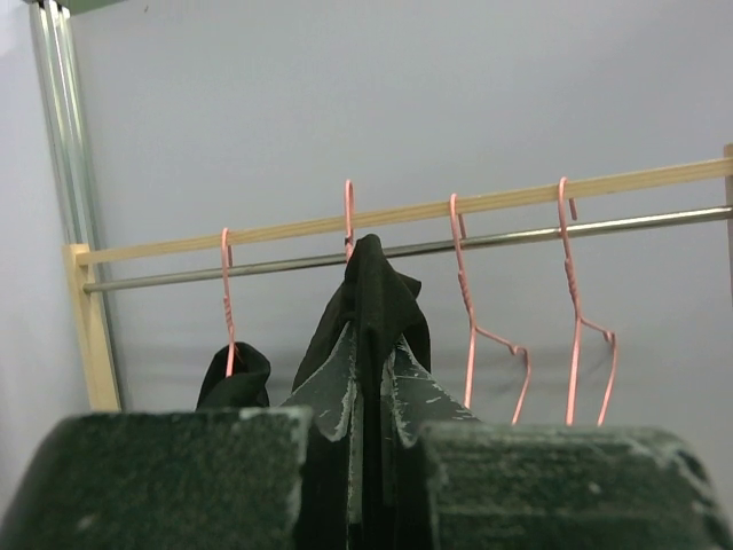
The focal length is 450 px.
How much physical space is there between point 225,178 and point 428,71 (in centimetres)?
29.7

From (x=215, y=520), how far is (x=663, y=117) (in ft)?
1.92

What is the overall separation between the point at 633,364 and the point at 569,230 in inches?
10.45

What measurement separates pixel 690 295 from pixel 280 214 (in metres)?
0.49

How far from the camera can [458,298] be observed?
54.4 cm

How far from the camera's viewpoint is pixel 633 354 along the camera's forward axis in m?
0.51

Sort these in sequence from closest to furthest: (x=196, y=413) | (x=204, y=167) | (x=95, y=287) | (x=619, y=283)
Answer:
(x=196, y=413) → (x=95, y=287) → (x=619, y=283) → (x=204, y=167)

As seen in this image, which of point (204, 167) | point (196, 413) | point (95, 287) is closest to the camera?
point (196, 413)

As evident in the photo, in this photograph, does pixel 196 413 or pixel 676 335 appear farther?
pixel 676 335

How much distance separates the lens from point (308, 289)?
57.9 centimetres

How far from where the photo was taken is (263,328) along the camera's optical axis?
59.2 centimetres

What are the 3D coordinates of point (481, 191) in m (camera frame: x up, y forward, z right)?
(0.099, 0.525, 0.128)

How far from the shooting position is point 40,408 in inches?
21.25

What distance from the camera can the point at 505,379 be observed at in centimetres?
53.8

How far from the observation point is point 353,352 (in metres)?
0.11

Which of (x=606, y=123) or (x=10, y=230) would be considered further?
(x=10, y=230)

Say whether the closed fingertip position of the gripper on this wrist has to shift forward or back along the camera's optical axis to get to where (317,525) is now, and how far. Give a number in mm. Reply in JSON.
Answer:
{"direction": "back", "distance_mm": 104}

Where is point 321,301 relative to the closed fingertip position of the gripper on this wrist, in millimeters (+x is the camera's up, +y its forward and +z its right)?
(-14, 427, -67)

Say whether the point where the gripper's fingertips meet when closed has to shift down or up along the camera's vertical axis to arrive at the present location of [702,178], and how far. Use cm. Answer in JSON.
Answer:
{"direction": "up", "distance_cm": 8.6}

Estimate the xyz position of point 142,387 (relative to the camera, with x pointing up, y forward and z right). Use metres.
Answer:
(-0.160, 0.635, -0.329)

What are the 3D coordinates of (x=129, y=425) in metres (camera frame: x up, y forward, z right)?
(-0.011, 0.034, -0.019)

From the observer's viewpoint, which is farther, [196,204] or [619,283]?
[196,204]

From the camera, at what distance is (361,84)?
1.809ft

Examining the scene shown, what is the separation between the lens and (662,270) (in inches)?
19.52

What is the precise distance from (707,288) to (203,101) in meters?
0.66

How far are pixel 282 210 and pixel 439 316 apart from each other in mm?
244

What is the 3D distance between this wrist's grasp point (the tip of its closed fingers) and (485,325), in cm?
41.5
